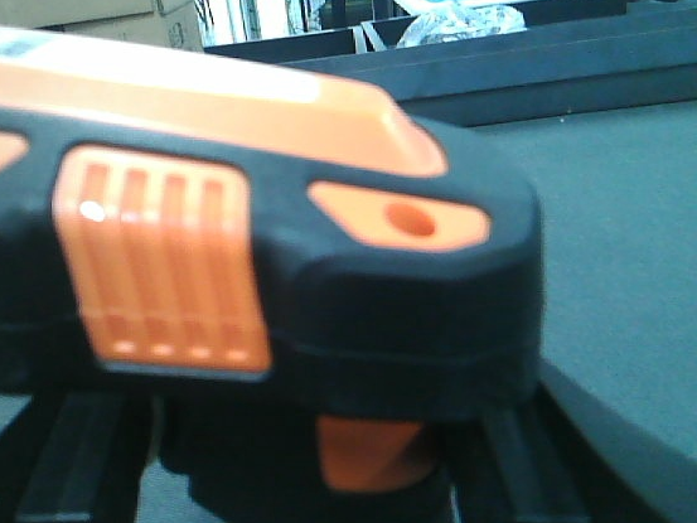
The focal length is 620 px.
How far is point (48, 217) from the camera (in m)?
0.06
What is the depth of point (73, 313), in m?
0.06
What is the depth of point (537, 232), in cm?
6.8
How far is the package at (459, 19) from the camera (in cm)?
138.5
